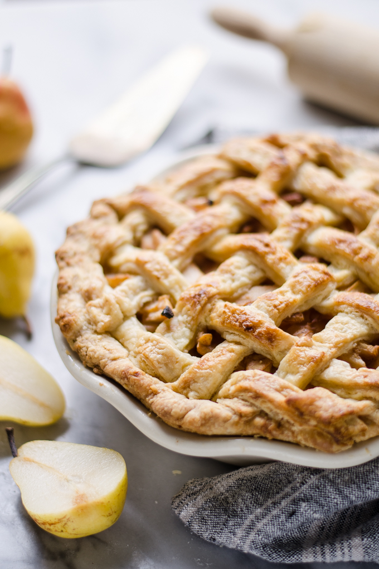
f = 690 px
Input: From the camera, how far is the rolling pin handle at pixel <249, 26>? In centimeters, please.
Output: 72.0 cm
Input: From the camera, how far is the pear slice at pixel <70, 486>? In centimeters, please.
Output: 42.3 cm
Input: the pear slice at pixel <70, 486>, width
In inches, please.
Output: 2.3 in
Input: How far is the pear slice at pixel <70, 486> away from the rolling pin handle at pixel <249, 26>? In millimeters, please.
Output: 512 mm
